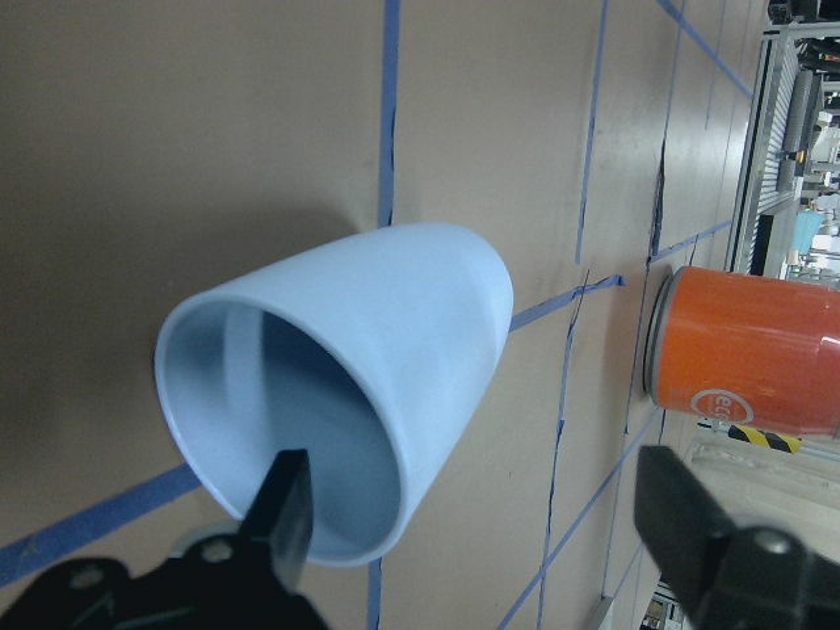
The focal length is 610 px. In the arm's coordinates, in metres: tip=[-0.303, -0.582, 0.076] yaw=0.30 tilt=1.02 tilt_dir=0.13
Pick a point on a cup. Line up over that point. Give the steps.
Cup: pixel (351, 351)
Going straight down, the gripper lands at: (275, 392)
Gap right in the image: about -0.025 m (measured in the arm's xy plane; from this camera angle, the point appears right of the landing spot)
Gap up in the image: about 0.037 m
Image right, in the arm's axes = (cos(yaw), sin(yaw)) = (cos(0.30), sin(0.30)) = (0.955, 0.296)
Image up, in the arm's axes = (-sin(yaw), cos(yaw)) = (-0.296, 0.955)
Move = gap right * image right + gap up * image up = -0.025 * (0.955, 0.296) + 0.037 * (-0.296, 0.955) = (-0.035, 0.028) m
Goal = tip + move = (-0.303, -0.582) + (-0.035, 0.028) = (-0.338, -0.554) m
Distance to move = sqrt((-0.035)^2 + 0.028^2) = 0.045 m
Lined up already (within 0.02 m)? 0.045 >= 0.02, so no
